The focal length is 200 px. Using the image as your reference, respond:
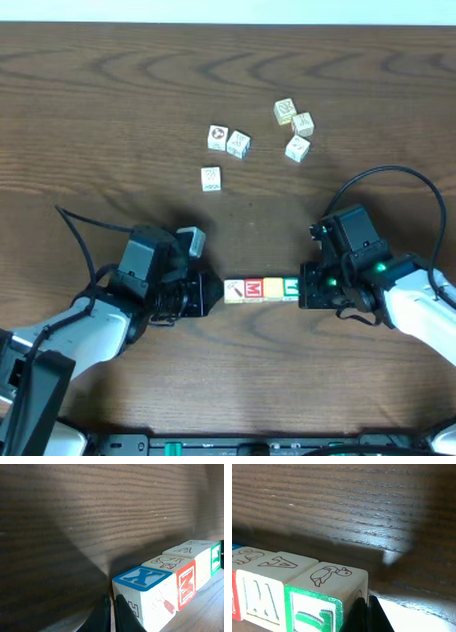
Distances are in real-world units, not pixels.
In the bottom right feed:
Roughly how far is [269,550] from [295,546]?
0.022 metres

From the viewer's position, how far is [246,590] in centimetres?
10.2

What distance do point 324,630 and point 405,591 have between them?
0.043 m

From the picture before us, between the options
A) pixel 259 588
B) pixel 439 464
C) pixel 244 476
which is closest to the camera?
pixel 439 464

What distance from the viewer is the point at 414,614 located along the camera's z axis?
9.9 centimetres

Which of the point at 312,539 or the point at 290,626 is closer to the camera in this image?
the point at 290,626

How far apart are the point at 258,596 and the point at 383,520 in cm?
7.0

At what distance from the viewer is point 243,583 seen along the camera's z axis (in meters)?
0.102

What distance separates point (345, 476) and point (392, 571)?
52mm

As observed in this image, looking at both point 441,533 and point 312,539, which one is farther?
point 312,539

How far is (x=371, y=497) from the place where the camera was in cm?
9.3

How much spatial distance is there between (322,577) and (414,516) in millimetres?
51

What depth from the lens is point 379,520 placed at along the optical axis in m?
0.094

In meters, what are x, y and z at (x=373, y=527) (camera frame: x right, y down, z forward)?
(0.015, -0.010, 0.096)

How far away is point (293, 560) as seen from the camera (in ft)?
0.374

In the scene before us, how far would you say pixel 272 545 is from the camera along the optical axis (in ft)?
0.425

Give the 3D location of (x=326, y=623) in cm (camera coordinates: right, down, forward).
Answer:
(-0.7, 3.1, 8.4)

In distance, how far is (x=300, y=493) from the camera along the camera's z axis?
0.110 meters

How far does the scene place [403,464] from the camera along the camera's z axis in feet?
0.271

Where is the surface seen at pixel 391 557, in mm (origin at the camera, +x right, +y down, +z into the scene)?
(23, 4, 96)

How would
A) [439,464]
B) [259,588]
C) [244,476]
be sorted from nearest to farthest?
[439,464]
[259,588]
[244,476]

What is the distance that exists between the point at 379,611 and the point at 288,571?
0.049 m

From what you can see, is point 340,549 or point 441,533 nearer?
point 441,533
